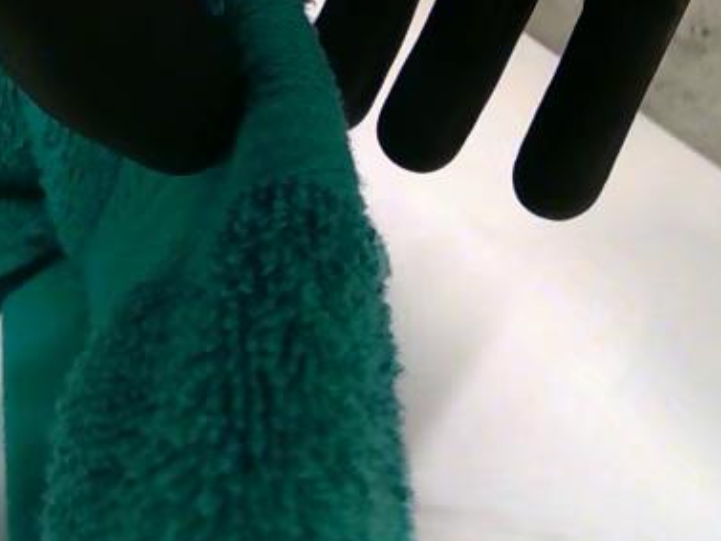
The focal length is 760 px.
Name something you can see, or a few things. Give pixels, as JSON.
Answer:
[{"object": "green towel", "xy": [217, 410]}]

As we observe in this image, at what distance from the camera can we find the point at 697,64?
0.592m

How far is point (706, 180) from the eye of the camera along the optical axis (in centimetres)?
56.9

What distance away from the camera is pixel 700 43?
586mm

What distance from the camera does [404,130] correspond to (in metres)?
0.136

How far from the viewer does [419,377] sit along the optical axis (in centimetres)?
25.4

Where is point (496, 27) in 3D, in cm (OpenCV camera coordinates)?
(2.4, -4.3, 13.2)

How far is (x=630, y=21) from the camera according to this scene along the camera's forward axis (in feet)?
0.400

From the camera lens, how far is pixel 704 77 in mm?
594

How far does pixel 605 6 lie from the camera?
12.3 cm
